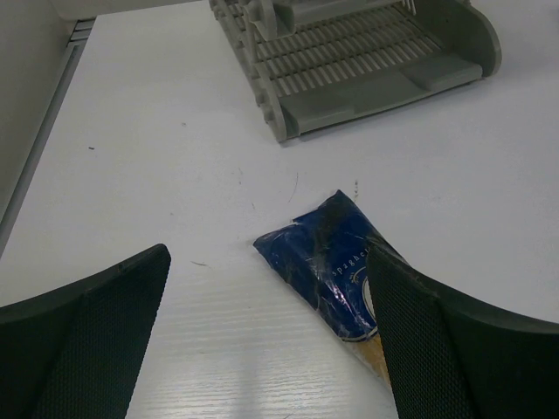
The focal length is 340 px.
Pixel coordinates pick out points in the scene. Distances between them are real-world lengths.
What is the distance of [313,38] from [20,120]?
15.06 inches

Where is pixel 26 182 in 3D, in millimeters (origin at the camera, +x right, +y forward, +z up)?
(-276, 370, 33)

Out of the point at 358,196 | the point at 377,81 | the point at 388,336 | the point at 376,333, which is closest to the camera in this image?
the point at 388,336

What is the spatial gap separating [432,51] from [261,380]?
0.396 m

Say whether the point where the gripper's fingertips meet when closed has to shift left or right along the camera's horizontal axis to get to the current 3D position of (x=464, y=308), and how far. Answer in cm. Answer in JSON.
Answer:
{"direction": "right", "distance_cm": 4.9}

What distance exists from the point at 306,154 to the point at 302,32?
21.6 centimetres

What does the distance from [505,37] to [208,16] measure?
396mm

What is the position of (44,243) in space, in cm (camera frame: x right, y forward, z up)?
(-20.8, 30.0, -2.8)

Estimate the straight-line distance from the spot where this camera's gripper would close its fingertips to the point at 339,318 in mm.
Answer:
96

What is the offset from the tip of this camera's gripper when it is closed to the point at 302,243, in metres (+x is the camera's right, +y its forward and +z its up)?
(0.022, 0.095, -0.005)

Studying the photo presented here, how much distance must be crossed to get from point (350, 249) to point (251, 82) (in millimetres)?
254

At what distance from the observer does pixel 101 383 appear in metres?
0.094

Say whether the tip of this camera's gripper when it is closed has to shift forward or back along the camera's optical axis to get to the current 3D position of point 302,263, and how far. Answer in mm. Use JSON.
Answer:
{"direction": "forward", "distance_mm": 88}

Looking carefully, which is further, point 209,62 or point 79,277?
point 209,62

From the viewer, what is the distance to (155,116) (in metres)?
0.384

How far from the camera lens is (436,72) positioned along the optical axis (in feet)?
1.176

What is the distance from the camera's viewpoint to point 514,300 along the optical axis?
0.238 metres

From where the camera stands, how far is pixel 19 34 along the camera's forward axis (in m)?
0.454

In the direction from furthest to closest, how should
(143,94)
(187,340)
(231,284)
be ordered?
1. (143,94)
2. (231,284)
3. (187,340)

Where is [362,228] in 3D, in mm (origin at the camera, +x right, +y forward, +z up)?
(61, 254, -11)

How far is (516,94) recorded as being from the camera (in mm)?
351

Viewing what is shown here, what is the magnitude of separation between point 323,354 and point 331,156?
179 millimetres

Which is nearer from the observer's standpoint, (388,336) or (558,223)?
(388,336)

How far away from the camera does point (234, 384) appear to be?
224 mm

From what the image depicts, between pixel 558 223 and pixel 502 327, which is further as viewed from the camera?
pixel 558 223

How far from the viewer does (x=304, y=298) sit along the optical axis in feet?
0.789

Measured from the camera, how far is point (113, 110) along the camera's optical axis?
0.398 metres
